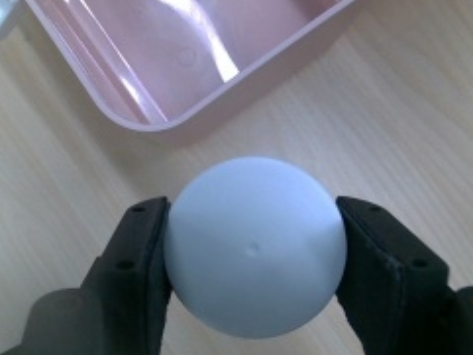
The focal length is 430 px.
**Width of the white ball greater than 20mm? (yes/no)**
Yes.

